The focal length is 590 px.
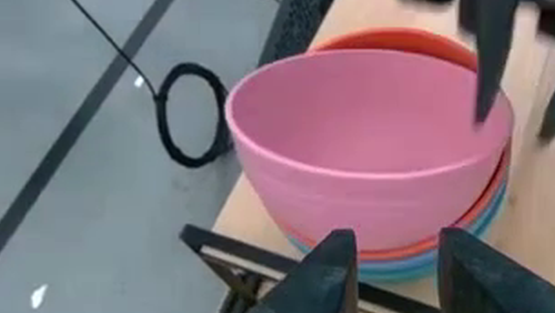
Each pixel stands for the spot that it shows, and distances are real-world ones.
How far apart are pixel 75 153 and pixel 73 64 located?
0.372 meters

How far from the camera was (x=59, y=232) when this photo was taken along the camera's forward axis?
5.672ft

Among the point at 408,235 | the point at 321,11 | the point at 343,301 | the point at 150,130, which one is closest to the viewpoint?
the point at 343,301

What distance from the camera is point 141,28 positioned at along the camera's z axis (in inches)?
81.80

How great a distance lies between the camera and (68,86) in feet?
6.645

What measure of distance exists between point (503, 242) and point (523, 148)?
0.104 metres

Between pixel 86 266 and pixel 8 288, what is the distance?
22.2 centimetres

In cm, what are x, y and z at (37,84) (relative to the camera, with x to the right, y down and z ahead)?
(-78.8, -24.0, 206.3)

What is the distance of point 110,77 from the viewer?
6.547 ft

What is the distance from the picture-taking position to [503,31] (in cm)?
25.3

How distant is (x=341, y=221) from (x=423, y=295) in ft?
0.377

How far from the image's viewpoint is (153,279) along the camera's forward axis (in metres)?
1.574

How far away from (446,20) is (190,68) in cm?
117.1

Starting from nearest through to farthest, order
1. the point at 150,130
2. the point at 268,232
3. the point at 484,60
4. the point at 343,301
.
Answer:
the point at 343,301 < the point at 484,60 < the point at 268,232 < the point at 150,130

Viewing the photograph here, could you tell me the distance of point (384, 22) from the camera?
1.674 feet

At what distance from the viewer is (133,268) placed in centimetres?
160.7

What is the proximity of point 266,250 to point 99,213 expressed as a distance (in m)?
1.417

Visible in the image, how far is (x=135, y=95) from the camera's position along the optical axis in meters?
1.923

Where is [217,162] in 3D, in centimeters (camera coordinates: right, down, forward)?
(-16.3, 1.8, 170.5)

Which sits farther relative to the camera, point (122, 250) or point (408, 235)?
point (122, 250)

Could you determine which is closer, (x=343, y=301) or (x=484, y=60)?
(x=343, y=301)

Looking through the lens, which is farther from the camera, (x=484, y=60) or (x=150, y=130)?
(x=150, y=130)

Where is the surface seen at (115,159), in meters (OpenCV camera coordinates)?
(-0.470, 0.008, 1.811)
